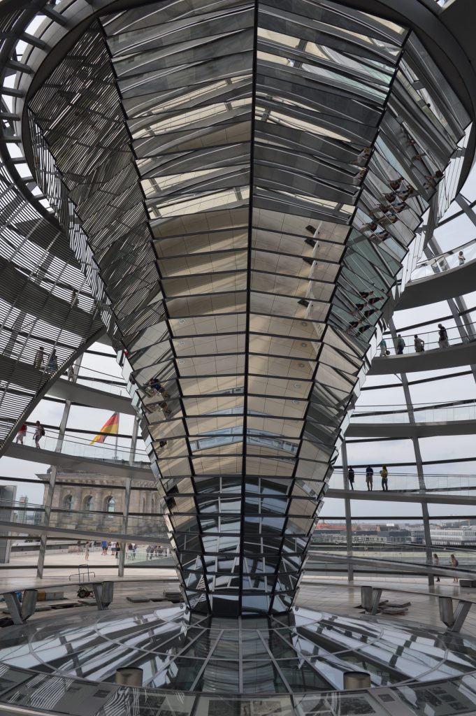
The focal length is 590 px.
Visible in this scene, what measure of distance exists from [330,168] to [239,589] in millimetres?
10125

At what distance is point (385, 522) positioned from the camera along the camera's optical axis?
32344 millimetres

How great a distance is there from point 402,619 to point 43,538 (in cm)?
1885

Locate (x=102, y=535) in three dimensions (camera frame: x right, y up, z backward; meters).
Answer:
(-5.79, -7.56, -25.02)

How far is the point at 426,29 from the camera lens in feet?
39.1

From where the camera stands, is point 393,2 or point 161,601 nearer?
point 393,2

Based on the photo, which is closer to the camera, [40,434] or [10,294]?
[10,294]

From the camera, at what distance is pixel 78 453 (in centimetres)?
2823

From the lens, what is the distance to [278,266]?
45.8ft

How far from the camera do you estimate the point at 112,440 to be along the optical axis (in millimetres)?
34094

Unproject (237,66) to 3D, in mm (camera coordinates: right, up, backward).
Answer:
(-14, 5791, -11656)

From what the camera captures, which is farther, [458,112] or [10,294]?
[10,294]

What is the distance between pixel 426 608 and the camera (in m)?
21.0

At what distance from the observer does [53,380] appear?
77.8 ft

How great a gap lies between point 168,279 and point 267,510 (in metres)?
6.25

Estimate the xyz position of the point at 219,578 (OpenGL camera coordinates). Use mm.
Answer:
(-468, -5463, -14516)

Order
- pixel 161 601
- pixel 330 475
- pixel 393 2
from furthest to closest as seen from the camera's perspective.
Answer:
pixel 161 601 > pixel 330 475 > pixel 393 2

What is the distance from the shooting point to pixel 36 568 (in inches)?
1168

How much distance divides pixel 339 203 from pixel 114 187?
5381 millimetres

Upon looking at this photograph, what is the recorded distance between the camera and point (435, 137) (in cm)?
1423

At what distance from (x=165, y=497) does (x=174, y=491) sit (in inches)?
20.2

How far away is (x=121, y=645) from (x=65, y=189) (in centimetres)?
1143

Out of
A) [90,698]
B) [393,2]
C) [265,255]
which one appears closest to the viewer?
[90,698]
